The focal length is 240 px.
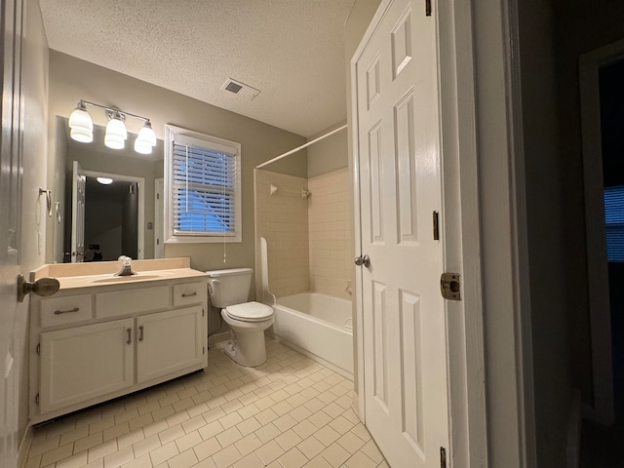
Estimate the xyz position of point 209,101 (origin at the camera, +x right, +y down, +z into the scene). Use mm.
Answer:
(-1022, -1313, 2410)

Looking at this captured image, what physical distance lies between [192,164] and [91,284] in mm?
1337

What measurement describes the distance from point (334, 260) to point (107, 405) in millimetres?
2195

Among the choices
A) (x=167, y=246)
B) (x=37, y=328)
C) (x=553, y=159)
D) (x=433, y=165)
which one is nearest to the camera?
(x=433, y=165)

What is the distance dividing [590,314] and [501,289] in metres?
1.53

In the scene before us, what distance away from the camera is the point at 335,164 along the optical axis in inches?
114

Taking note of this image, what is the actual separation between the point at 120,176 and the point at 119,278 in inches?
35.0

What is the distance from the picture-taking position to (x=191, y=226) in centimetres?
233

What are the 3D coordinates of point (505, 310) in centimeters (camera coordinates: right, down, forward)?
(40, 16, 49)

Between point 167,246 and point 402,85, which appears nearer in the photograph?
point 402,85

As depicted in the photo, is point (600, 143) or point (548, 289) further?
point (600, 143)

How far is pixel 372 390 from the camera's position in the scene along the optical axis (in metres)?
1.20

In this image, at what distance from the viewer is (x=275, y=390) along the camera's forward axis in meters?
1.67

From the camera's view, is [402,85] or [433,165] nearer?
[433,165]

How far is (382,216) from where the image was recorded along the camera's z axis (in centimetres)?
109

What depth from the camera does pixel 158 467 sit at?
3.60 ft

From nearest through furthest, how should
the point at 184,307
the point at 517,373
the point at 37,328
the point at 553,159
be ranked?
the point at 517,373 < the point at 553,159 < the point at 37,328 < the point at 184,307

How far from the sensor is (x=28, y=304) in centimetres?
127

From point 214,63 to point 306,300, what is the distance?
8.30 ft

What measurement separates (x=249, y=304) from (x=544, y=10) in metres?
2.51

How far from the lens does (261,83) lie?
2.15 metres

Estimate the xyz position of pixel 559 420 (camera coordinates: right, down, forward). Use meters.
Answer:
(0.88, 0.67, 0.86)

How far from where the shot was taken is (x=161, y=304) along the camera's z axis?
5.49 feet
